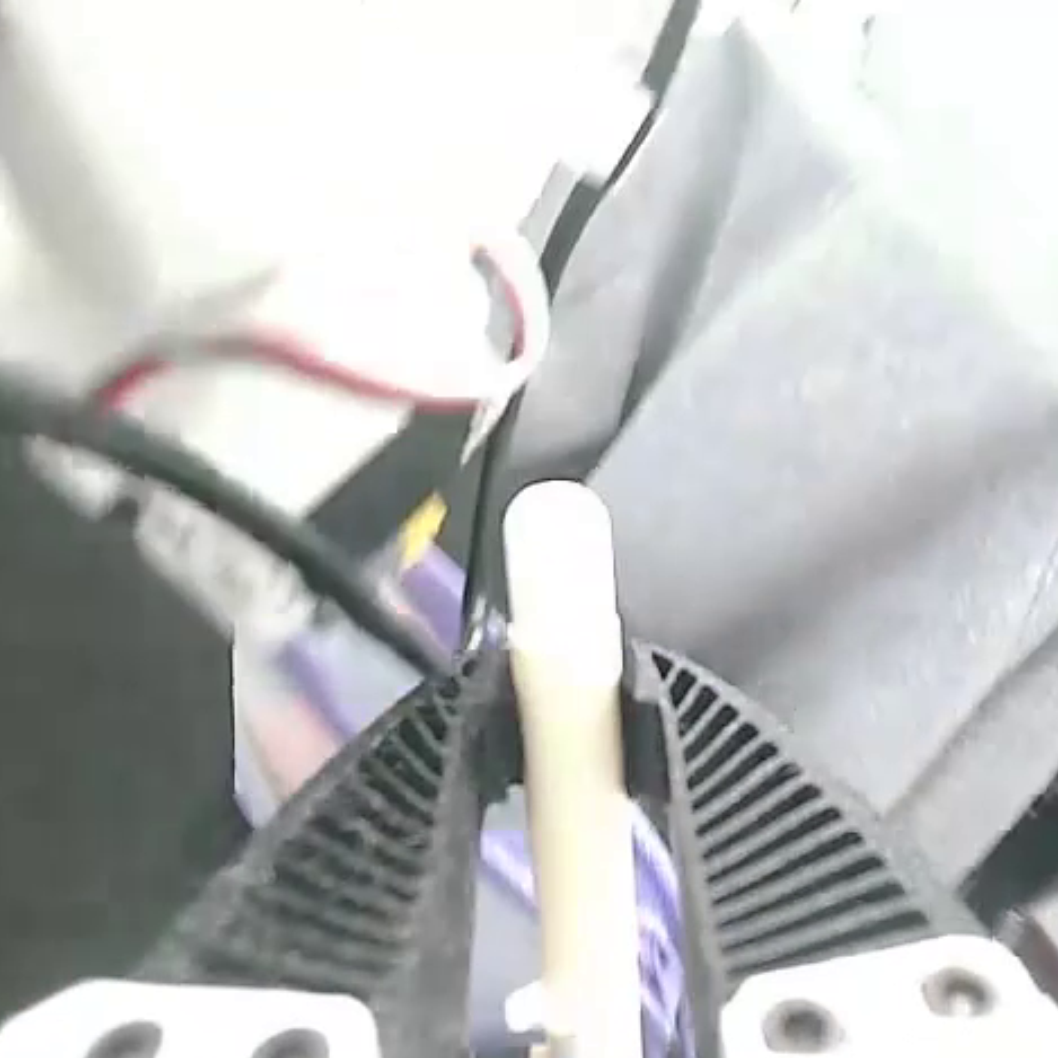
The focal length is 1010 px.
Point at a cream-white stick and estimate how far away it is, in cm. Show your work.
Position in the image: (571, 770)
Opposite edges: (526, 786), (623, 781)
Size in pixels = √((623 − 526)² + (786 − 781)²) = 97 px
True size ≈ 1.2 cm
Distance from the camera = focal length × true size / size in pixels = 1010 × 1.2 / 97 = 12.5 cm
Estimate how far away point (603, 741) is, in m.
0.13
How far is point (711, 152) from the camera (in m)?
0.65
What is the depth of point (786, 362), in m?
0.61
